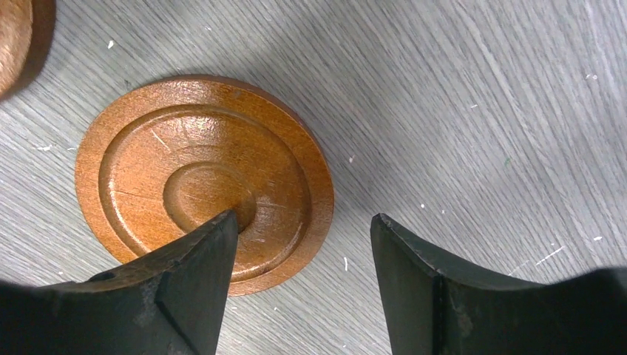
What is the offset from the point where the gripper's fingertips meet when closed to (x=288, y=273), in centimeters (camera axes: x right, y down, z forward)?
(-0.8, 2.8, 1.1)

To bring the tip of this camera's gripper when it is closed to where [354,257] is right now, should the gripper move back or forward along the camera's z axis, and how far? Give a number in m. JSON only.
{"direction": "forward", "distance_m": 0.022}

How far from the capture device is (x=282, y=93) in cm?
12.9

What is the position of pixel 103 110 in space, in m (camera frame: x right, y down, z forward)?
(-0.078, -0.027, 0.120)

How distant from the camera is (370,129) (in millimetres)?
137

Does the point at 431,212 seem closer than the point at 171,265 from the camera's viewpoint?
No

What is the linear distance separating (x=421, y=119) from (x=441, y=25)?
0.036 m

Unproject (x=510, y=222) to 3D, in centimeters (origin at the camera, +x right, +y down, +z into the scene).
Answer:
(10.4, 2.1, 16.4)

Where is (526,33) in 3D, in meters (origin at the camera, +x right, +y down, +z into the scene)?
(0.084, -0.057, 0.122)

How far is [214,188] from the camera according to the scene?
0.460 feet

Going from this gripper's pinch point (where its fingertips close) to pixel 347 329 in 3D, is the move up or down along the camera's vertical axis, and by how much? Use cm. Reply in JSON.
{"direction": "down", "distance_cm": 7.4}

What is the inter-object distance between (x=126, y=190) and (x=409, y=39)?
0.132 metres

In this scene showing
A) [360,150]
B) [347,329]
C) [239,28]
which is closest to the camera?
[239,28]

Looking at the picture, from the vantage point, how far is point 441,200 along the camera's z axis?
0.512 ft

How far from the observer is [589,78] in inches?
5.15

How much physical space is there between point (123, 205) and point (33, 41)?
2.69 inches

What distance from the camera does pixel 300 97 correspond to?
0.425 ft

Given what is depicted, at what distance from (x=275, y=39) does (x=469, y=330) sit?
0.358 feet

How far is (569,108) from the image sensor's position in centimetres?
13.7

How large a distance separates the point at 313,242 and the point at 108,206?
0.094 m

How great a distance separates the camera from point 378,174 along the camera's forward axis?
0.148 meters

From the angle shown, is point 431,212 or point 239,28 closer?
point 239,28

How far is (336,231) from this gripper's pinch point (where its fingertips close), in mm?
22

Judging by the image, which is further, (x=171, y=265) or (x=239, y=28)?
(x=239, y=28)

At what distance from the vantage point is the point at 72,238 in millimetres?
158

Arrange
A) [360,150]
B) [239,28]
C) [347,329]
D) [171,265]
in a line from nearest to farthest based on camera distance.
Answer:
[171,265], [239,28], [360,150], [347,329]
